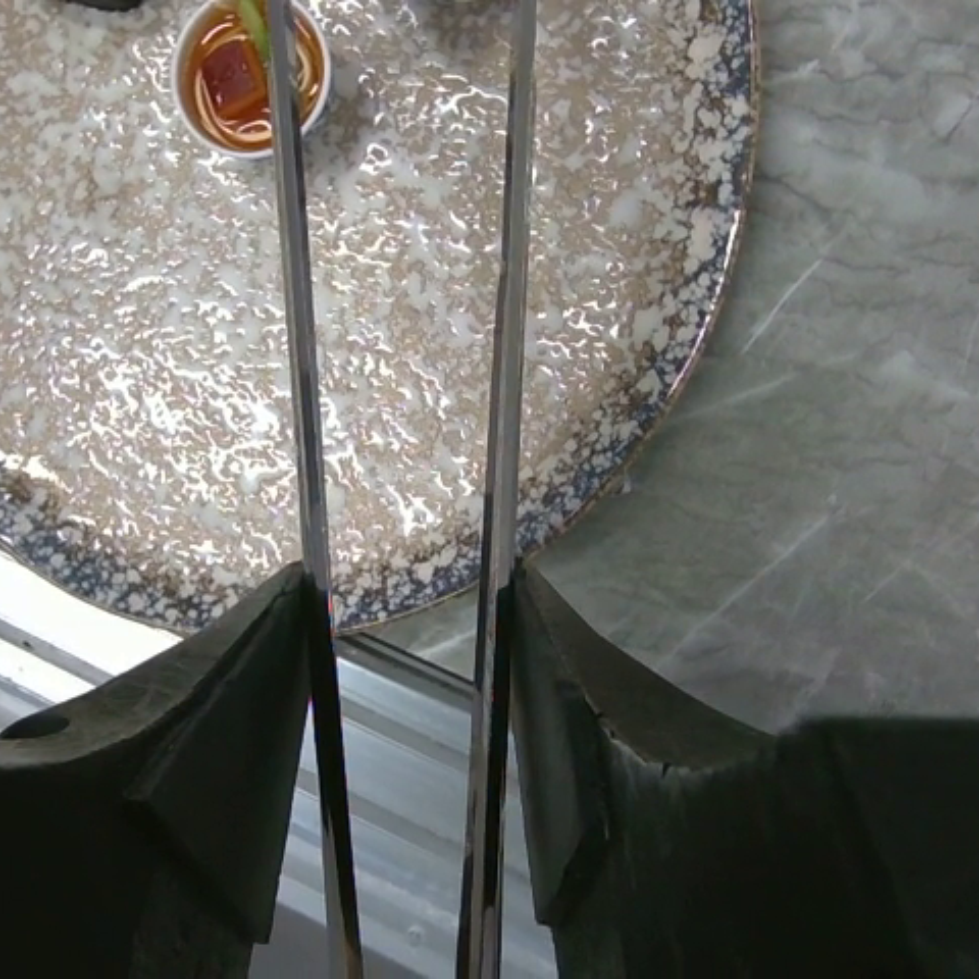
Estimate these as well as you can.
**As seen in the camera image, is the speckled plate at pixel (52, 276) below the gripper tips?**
no

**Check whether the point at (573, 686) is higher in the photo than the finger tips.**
no

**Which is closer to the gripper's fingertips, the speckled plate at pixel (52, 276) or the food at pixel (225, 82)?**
food

